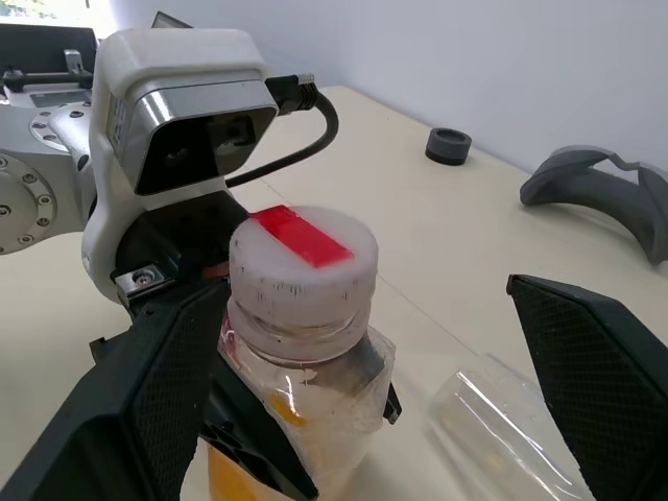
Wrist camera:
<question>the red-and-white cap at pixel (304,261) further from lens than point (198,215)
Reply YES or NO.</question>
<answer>NO</answer>
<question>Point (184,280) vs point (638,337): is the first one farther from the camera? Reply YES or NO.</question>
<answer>YES</answer>
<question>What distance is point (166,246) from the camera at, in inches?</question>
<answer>5.5 inches.</answer>
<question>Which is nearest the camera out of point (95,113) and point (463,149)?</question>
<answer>Point (95,113) is closest.</answer>
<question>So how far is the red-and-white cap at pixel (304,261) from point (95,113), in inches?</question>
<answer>They're about 3.2 inches apart.</answer>
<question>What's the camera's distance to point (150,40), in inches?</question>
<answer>Somewhere near 4.2 inches.</answer>
